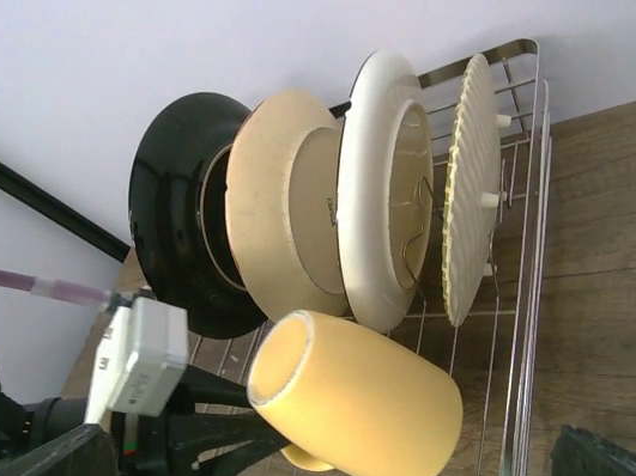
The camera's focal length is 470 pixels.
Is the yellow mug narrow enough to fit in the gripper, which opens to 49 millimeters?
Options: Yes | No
No

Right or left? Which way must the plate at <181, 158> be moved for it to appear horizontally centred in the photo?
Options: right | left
right

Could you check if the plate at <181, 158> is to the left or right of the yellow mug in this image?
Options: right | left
left

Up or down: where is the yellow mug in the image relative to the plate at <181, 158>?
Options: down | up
down

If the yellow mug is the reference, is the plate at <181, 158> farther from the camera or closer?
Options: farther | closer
farther

